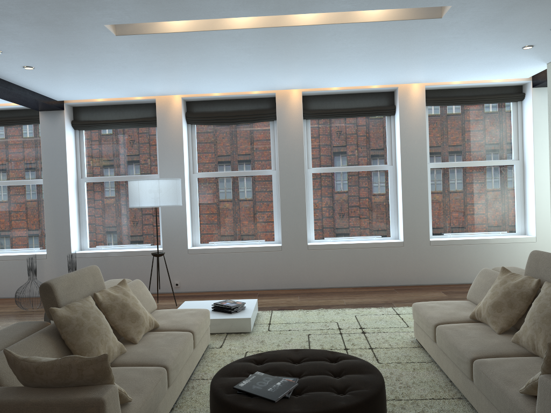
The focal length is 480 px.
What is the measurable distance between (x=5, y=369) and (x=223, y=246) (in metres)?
5.13

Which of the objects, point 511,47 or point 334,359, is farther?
point 511,47

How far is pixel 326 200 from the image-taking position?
758cm

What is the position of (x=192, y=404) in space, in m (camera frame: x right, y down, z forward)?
(-0.57, 1.38, 3.31)

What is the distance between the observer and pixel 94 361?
2.20 m

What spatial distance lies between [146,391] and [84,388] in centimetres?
56

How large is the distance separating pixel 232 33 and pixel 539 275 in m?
3.33

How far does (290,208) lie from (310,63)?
2.37 metres

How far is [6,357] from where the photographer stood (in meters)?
2.26

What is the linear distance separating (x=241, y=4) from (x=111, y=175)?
4727mm

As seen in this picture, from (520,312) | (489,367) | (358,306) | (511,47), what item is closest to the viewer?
(489,367)

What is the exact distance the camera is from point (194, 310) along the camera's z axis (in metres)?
4.54

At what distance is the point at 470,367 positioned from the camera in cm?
305

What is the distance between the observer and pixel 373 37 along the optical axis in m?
4.79

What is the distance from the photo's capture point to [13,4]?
3656mm

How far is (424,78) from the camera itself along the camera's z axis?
21.9 ft

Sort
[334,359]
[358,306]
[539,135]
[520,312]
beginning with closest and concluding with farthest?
[334,359]
[520,312]
[358,306]
[539,135]

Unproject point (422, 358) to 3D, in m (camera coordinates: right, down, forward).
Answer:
(1.24, 1.29, 4.05)

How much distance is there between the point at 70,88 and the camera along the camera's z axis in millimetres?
6423

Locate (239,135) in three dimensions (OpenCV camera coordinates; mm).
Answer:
(-573, -1134, 7645)

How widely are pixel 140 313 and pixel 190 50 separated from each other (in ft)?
9.07

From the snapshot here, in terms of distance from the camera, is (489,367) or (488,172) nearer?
(489,367)

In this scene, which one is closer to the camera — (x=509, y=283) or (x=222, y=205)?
(x=509, y=283)
